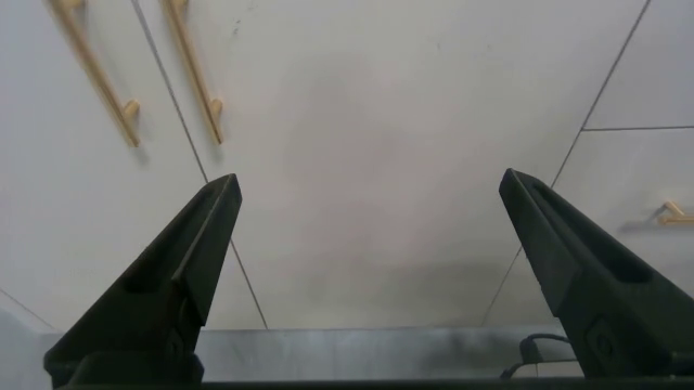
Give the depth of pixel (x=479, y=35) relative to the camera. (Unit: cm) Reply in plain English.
Along the camera's viewing axis, pixel (x=479, y=35) is 27.4 centimetres out.
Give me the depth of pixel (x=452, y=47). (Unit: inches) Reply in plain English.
The distance from the camera to pixel (x=452, y=47) is 11.0 inches.
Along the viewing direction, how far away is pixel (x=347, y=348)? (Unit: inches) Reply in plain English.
The estimated depth of pixel (x=347, y=348) from the camera is 29.6 inches.
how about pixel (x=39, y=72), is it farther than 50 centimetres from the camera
no
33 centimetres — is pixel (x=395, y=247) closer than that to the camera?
no
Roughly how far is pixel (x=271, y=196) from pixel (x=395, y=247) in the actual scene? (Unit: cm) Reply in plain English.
A string stretched from pixel (x=271, y=196) to pixel (x=395, y=247) would measure 17.8 centimetres.
